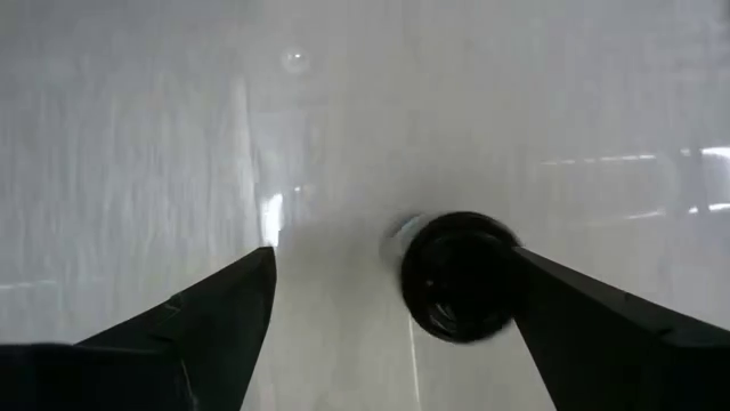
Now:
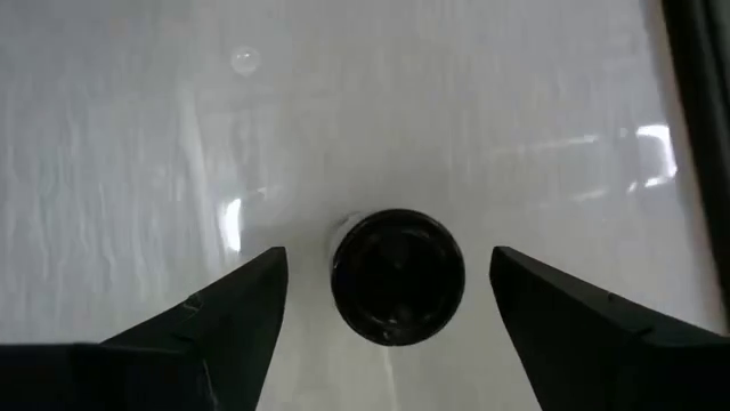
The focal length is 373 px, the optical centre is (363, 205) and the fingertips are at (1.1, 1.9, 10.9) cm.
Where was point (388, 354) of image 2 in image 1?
[416, 357]
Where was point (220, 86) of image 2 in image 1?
[272, 86]
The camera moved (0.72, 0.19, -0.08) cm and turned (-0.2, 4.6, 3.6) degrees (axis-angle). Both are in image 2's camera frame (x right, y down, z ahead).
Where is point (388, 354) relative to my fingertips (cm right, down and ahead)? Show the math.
Same point in image 1: (416, 357)
Lens distortion: small
Without the rotation = (416, 357) rotated by (0.2, -4.6, -3.6) degrees = (395, 351)
Disparity in x = 395 - 388 = 7 px, too small to triangulate
Depth by eye ≈ 22.6 cm
Right of the camera = (x - centre x) · depth / focal length = (388 - 363) · 22.6 / 373 = 1.5 cm
Down from the camera = (y - centre y) · depth / focal length = (354 - 205) · 22.6 / 373 = 9.0 cm
From the fingertips = (right, down, depth) - fingertips = (1.5, 9.0, 22.6) - (1.1, 1.9, 10.9) = (0.4, 7.1, 11.7) cm
Between the fingers? no
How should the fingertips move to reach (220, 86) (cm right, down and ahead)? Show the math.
Same point in image 1: (272, 86)
Lens distortion: small
Without the rotation = (272, 86) rotated by (0.2, -4.6, -3.6) degrees = (232, 89)
Disparity in x = 232 - 220 = 12 px
Pixels from centre = 232 - 363 = -131 px
Depth = (focal length · move right - pixels from centre · move ahead) / disparity = (373 · 0.72 - (-131) · (-0.08)) / 12 = (268.56 - 10.48) / 12 = 258.08 / 12 = 21.5 cm
Right of the camera ≈ -8.3 cm
Down from the camera ≈ -7.0 cm
From the fingertips = (right, down, depth) - fingertips = (-8.3, -7.0, 21.5) - (1.1, 1.9, 10.9) = (-9.4, -8.9, 10.6) cm
Between the fingers? no
